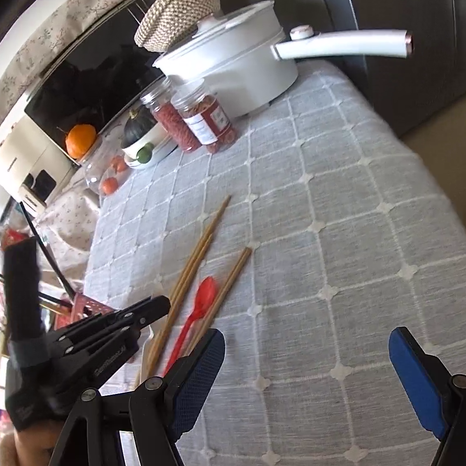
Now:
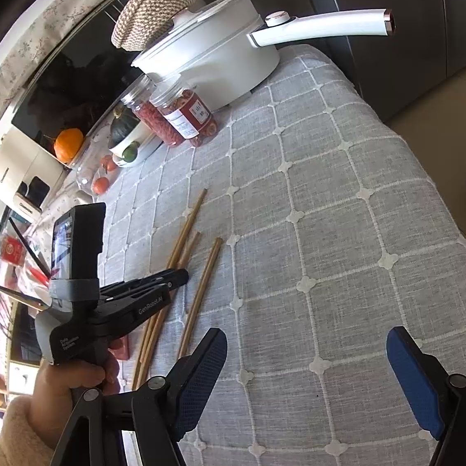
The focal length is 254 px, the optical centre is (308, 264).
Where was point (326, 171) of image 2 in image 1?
[347, 184]
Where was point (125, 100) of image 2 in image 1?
[145, 100]
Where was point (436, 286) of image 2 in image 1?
[452, 295]
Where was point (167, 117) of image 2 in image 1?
[187, 120]
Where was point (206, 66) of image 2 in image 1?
[229, 73]
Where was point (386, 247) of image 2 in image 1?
[406, 258]
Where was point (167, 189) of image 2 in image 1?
[181, 193]
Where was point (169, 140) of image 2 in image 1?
[185, 144]
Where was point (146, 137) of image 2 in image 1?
[161, 140]
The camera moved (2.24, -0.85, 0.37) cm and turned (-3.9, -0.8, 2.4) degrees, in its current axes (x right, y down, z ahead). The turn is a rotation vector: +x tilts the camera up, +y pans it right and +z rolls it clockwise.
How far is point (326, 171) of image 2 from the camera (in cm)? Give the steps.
In image 1: (347, 184)
Lens distortion: too large to triangulate
Estimated depth ~ 24.8 cm
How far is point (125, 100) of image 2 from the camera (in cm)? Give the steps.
In image 1: (145, 100)
Lens distortion: too large to triangulate
Estimated depth ~ 25.6 cm
